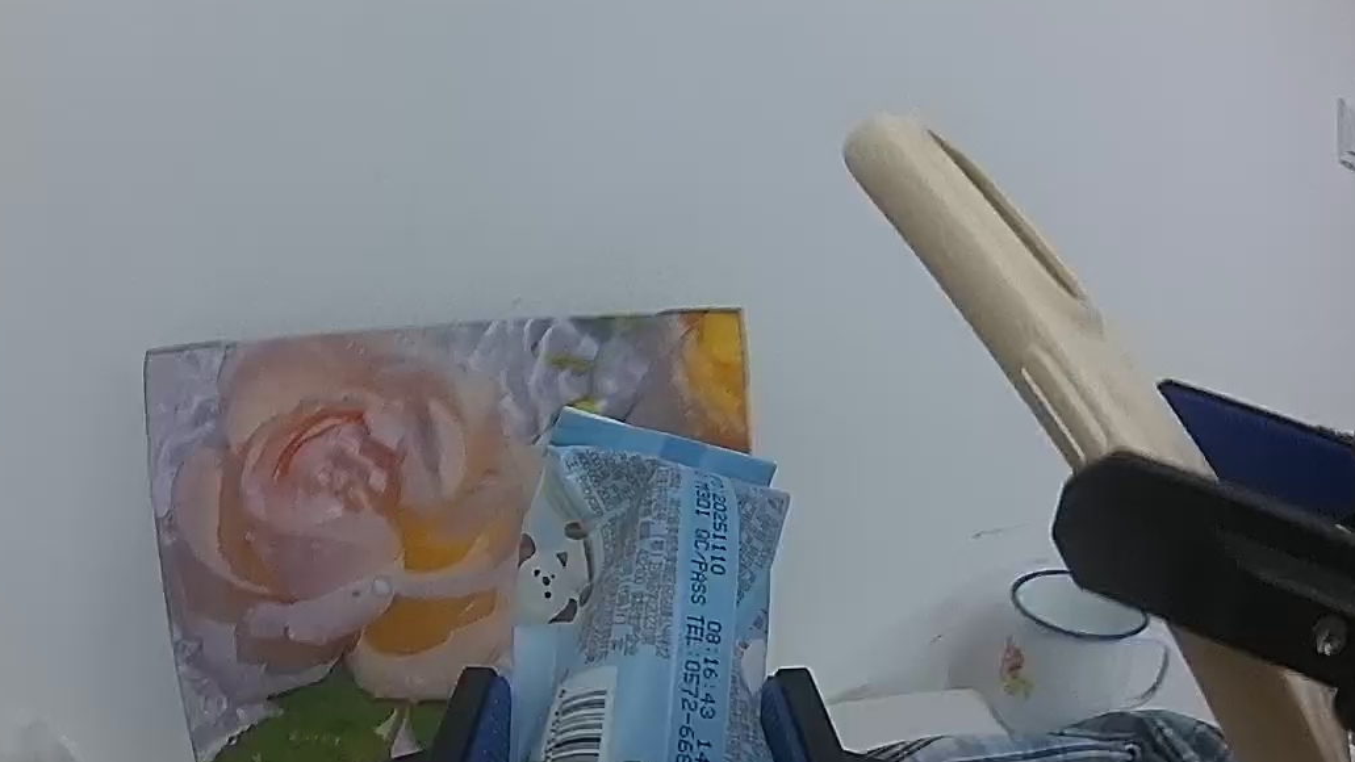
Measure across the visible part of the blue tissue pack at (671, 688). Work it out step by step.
True size ≈ 3.3 cm
Endpoints: (513, 672), (758, 697)
Size in the image = √((758 − 513)² + (697 − 672)²) = 246 px
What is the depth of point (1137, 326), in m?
0.586
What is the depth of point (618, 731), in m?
0.092
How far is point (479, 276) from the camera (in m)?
0.400
